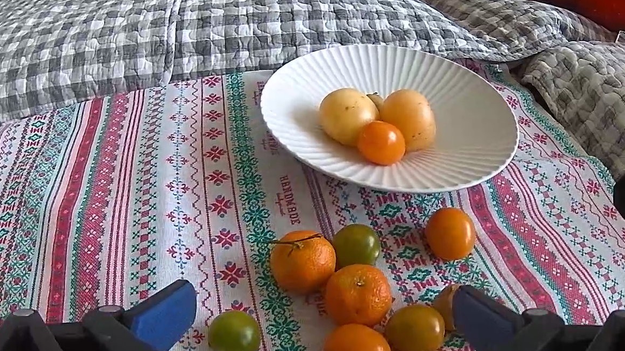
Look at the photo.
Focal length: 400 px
Measured across, the small orange tomato near (381, 142) comes to 4 cm.
The range from the camera to the small orange tomato near (381, 142) is 28 cm.
